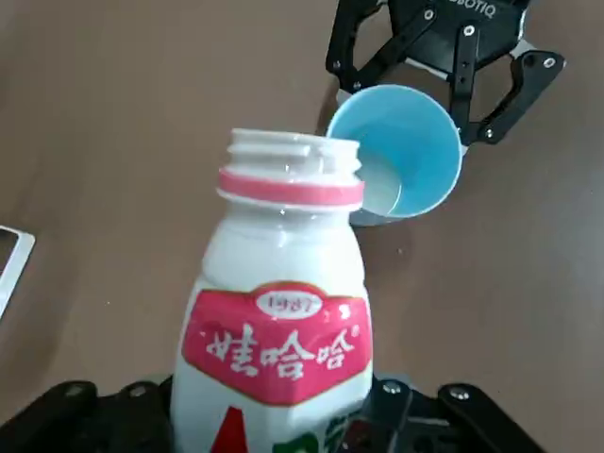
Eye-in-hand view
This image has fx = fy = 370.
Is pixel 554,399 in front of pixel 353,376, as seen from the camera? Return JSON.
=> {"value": false}
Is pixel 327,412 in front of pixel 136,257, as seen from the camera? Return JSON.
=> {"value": true}
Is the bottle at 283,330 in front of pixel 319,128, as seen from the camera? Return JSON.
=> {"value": true}
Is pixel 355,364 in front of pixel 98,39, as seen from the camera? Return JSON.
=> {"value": true}
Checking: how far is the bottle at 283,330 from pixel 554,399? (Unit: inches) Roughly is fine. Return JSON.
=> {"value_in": 11}
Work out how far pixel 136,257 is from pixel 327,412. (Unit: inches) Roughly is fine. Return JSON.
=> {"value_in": 8}
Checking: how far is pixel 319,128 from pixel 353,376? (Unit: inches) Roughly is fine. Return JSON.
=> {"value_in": 9}
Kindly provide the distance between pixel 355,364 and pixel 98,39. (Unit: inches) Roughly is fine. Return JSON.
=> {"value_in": 13}
